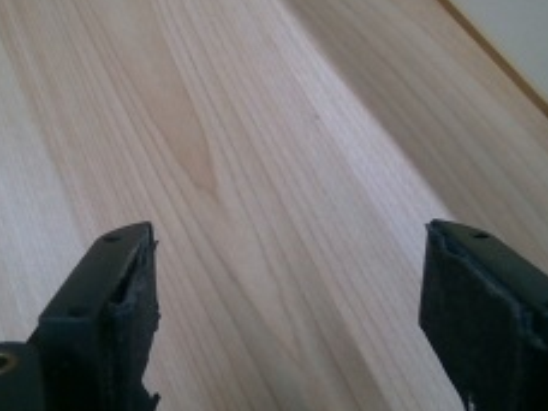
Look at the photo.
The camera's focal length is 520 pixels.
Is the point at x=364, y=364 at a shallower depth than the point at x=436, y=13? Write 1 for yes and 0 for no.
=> 1
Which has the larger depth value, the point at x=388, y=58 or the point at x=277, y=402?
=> point at x=388, y=58
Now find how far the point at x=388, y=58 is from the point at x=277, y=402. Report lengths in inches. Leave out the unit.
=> 4.3
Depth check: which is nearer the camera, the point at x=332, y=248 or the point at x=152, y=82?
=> point at x=332, y=248
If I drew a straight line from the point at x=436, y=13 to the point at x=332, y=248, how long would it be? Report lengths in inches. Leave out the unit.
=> 3.6
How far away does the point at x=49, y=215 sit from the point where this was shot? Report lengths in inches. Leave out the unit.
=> 5.8
